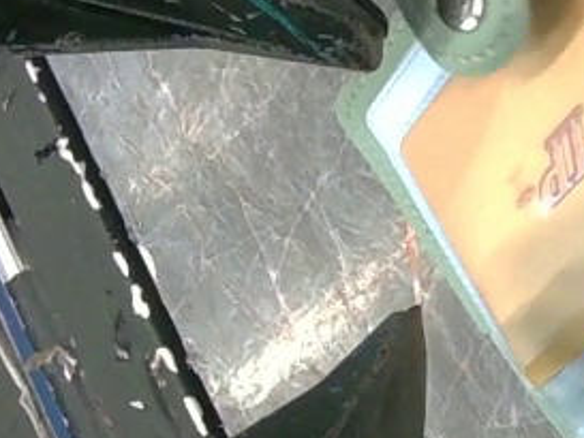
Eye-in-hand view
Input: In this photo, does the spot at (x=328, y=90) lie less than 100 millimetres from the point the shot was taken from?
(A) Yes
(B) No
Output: (B) No
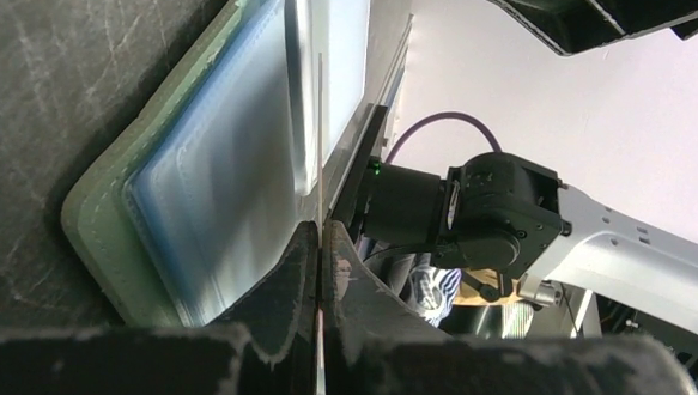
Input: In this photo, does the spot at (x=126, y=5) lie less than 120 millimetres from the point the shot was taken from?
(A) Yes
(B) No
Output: (A) Yes
